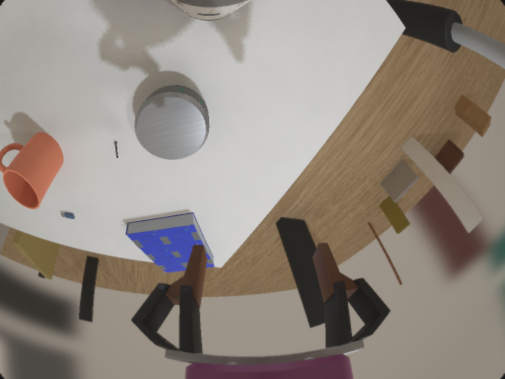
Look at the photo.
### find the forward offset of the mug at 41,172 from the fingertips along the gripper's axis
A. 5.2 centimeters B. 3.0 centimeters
A.

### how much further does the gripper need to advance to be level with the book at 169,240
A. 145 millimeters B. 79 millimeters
A.

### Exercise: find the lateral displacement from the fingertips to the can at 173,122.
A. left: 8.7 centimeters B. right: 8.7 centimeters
A.

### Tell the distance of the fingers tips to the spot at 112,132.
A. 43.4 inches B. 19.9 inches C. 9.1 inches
C.

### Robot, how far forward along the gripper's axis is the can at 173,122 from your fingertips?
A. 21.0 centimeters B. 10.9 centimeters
B.

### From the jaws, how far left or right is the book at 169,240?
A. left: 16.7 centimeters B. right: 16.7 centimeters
A.

